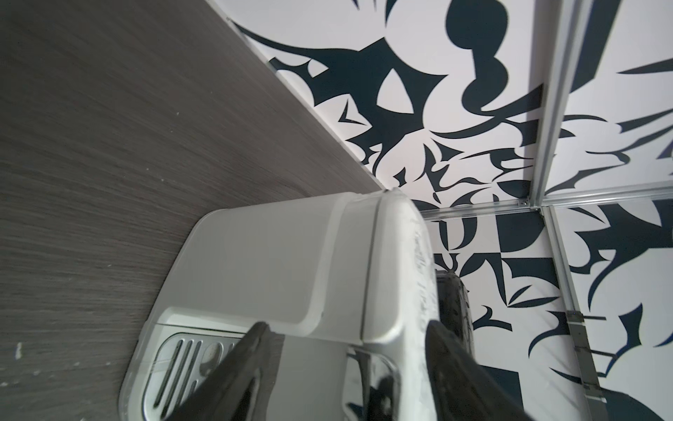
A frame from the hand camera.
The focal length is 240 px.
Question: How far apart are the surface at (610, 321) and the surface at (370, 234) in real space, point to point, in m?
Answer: 0.900 m.

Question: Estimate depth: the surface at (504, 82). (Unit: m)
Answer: 0.424 m.

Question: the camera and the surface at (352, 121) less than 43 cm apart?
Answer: No.

